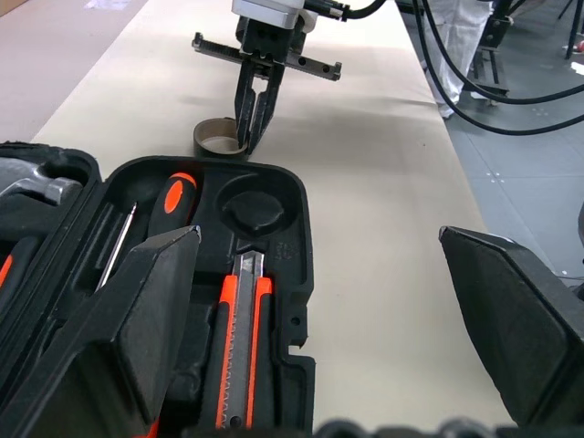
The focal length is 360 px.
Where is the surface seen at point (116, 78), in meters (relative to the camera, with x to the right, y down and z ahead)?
(-0.185, -0.150, 0.375)

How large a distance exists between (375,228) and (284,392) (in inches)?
5.36

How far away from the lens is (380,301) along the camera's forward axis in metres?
0.22

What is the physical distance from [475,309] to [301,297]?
0.12 meters

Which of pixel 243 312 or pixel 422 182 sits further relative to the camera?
pixel 422 182

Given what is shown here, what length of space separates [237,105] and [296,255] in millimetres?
141

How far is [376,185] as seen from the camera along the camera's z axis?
0.29m

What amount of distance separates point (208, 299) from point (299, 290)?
0.05 meters

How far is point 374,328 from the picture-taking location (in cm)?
21.0

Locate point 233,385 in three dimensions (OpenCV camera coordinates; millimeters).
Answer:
(-28, 77, 168)

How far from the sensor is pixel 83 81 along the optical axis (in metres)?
0.37

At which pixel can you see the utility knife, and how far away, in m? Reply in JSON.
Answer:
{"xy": [244, 338], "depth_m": 0.183}

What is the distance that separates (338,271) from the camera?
0.24 meters

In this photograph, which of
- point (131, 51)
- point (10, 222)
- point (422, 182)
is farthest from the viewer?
point (131, 51)

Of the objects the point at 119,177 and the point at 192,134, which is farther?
the point at 192,134

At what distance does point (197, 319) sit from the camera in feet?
0.62

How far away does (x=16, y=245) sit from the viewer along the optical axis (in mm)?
210

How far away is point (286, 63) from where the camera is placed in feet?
0.89
